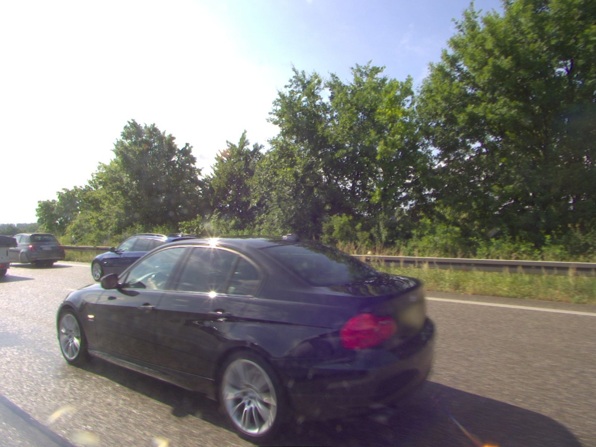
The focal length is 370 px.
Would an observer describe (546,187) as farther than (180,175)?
No

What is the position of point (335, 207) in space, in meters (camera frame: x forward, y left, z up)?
(17.45, -1.78, 0.73)

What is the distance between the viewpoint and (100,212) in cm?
2766

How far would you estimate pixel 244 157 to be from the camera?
2313 cm

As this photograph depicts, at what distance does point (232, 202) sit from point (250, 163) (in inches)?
123

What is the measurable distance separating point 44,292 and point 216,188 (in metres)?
13.7

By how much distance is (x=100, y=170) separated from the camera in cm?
2833

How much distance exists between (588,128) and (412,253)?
6.39 metres

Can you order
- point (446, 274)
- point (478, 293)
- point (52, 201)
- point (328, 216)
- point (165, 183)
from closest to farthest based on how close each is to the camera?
point (478, 293), point (446, 274), point (328, 216), point (165, 183), point (52, 201)

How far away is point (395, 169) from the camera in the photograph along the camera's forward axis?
15007mm

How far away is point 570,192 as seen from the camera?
1169cm

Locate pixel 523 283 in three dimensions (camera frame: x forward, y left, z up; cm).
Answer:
(867, -532, -137)

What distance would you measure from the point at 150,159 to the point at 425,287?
21.1 m

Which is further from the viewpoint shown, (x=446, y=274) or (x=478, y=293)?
(x=446, y=274)

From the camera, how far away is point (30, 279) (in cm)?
1136

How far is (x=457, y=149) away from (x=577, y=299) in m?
9.25

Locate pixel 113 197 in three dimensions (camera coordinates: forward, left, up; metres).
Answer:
(26.13, 13.25, 1.81)

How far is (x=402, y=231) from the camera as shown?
48.4 ft

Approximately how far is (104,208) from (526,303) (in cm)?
2523

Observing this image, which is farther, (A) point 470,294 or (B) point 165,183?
(B) point 165,183

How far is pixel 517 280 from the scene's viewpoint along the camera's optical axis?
8.81 metres

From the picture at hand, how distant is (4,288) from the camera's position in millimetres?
9653

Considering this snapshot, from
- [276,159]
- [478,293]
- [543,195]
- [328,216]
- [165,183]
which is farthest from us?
[165,183]
